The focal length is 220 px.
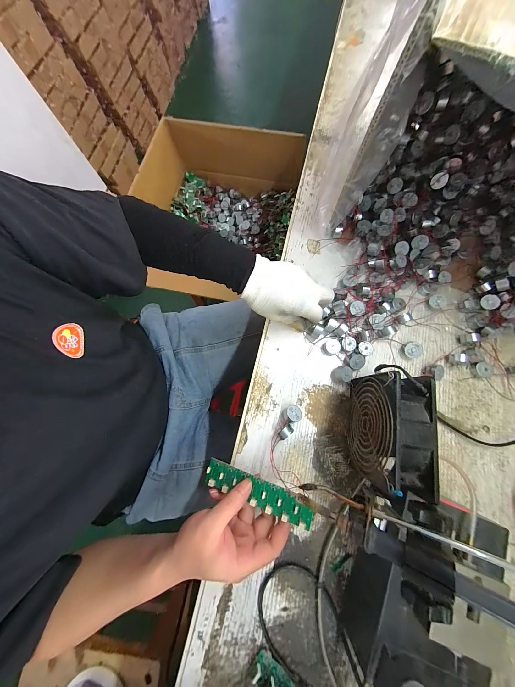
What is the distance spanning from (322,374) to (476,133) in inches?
16.80

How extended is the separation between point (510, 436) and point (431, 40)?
46.8cm

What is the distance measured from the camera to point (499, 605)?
14.5cm

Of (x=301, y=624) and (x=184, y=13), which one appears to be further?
(x=184, y=13)

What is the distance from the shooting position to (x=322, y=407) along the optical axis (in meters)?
0.336

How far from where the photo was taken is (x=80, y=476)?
256 mm

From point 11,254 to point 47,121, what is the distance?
0.997 meters

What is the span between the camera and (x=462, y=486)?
0.310m

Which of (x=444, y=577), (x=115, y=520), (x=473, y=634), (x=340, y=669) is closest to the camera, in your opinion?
(x=444, y=577)

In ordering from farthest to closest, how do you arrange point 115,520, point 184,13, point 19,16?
point 184,13, point 19,16, point 115,520

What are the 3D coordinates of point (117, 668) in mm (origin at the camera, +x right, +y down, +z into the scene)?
(-310, 720, 487)

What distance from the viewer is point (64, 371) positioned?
230 mm

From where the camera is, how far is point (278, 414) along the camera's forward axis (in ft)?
1.089

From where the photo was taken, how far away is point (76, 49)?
0.846m

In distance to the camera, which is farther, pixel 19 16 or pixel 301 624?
pixel 19 16

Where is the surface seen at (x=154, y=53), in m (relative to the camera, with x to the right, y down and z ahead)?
(-0.553, -1.551, 1.177)

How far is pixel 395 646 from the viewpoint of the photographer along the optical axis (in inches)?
8.47

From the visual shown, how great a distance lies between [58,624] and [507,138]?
879 mm

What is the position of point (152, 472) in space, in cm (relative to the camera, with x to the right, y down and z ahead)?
(-18.6, 22.8, 38.8)

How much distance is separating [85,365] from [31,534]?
164 millimetres

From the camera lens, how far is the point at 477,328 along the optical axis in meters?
0.357

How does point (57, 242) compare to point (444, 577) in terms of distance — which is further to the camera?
point (57, 242)

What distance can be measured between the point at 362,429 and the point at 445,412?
0.164 meters
